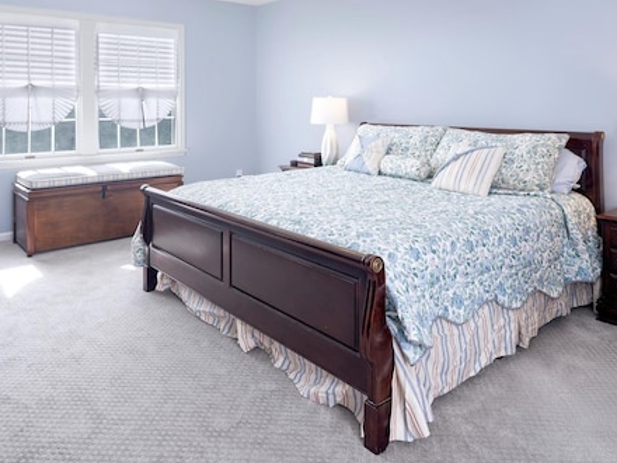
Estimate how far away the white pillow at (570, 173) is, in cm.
354.7
